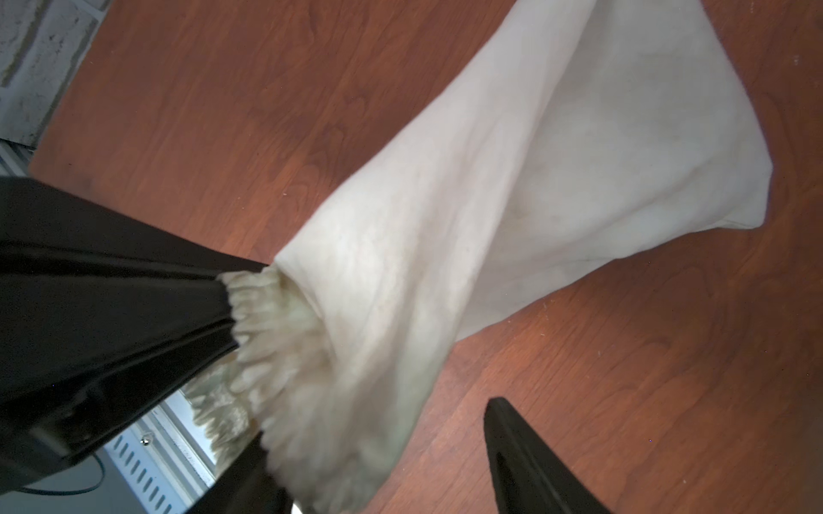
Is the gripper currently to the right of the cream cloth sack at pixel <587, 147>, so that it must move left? no
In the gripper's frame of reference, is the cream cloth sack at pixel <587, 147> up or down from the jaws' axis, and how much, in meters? It's 0.07 meters up in the gripper's frame.
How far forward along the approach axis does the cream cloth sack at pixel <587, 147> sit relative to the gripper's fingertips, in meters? I'd say 0.08 meters.
